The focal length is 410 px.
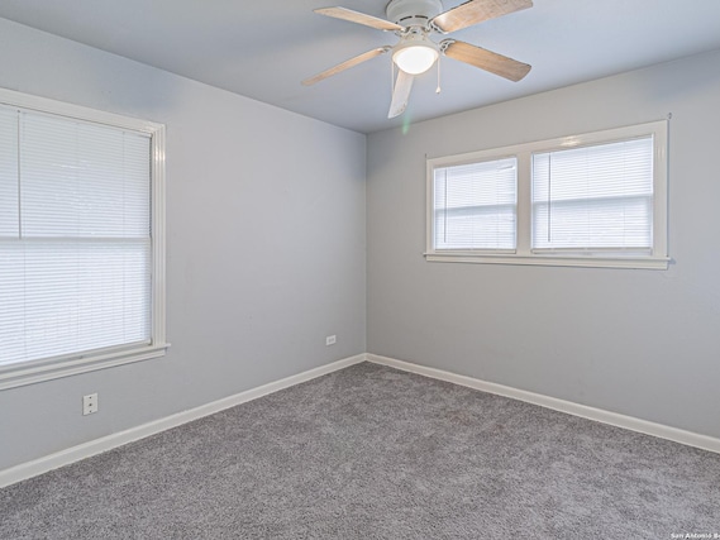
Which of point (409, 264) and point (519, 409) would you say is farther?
point (409, 264)

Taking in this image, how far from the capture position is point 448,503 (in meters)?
2.07

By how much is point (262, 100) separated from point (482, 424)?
309 cm

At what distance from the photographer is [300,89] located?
125 inches

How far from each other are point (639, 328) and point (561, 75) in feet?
6.11

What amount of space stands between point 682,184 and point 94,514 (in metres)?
3.84

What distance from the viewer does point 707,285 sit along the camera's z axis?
8.33 ft

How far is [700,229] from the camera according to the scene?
8.36 feet

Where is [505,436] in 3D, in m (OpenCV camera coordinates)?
(1.00, 1.14, 2.78)

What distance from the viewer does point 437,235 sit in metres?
3.98

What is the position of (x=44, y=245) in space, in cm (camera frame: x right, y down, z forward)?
(-181, -14, 244)

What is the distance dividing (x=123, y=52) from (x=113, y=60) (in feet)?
0.31

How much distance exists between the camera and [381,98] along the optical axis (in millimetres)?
3330

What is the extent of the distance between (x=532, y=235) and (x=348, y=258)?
1.87 m

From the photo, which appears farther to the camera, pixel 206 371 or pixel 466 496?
pixel 206 371

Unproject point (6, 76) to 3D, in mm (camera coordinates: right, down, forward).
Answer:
(-1899, -1044, 2293)

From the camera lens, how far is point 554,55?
8.36 ft

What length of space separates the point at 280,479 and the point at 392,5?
8.36ft

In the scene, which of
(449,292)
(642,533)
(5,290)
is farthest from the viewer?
(449,292)

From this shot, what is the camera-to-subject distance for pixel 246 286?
3459 mm

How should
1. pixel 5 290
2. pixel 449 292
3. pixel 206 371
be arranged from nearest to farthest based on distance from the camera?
pixel 5 290 → pixel 206 371 → pixel 449 292

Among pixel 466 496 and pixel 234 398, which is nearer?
pixel 466 496

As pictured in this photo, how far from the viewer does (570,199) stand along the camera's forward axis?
123 inches
